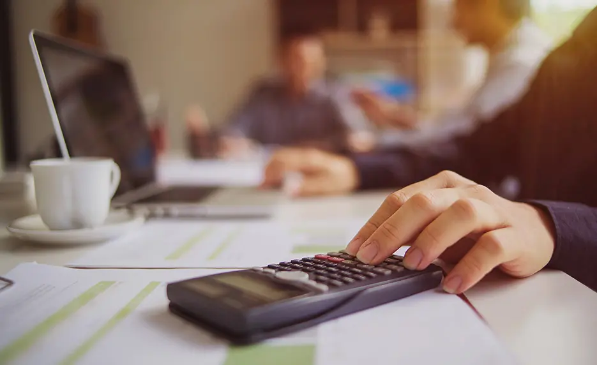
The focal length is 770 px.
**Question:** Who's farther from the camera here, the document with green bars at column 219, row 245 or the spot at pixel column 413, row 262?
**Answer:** the document with green bars at column 219, row 245

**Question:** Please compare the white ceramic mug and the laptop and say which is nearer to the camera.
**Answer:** the white ceramic mug

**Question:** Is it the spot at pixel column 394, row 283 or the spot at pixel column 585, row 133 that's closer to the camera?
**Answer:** the spot at pixel column 394, row 283

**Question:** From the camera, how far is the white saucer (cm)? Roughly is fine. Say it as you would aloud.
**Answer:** sixty-four centimetres

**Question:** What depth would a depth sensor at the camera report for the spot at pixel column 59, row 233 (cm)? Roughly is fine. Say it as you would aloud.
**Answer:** sixty-four centimetres

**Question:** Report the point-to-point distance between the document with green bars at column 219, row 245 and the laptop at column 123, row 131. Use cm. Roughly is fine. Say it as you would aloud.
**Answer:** twenty-nine centimetres

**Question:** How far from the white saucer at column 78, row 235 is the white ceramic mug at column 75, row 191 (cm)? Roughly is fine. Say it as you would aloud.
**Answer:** four centimetres

